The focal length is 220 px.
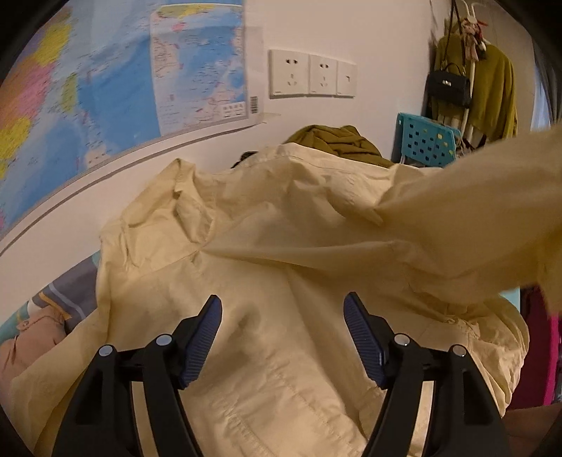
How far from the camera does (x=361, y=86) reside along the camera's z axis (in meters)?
0.399

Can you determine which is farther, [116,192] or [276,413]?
[116,192]

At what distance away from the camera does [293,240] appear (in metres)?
0.230

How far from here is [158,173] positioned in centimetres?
24.0

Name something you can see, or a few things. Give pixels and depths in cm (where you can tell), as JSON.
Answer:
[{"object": "pale yellow jacket", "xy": [253, 266], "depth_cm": 23.7}, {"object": "teal basket", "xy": [426, 142], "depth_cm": 56.6}, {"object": "collar", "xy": [185, 204], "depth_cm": 25.5}, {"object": "wall map", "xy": [123, 77]}, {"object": "olive garment", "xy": [337, 142], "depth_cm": 34.7}]

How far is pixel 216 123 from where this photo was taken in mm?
257

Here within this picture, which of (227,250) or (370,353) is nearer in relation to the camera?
(370,353)

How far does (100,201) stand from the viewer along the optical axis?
196mm

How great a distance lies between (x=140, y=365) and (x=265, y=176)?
215mm

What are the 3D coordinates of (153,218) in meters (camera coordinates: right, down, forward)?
(-0.174, -0.029, 0.255)

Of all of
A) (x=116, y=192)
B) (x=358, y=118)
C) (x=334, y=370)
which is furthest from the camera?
(x=358, y=118)

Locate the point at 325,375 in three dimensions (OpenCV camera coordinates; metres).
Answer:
(0.038, 0.118, 0.161)

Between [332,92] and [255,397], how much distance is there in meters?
0.492

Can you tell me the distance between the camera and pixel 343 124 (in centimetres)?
43.3

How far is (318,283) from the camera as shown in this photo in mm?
217

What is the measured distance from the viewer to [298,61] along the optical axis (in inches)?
10.61

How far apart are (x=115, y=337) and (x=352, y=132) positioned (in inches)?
21.62

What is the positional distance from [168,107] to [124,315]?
24.8 centimetres
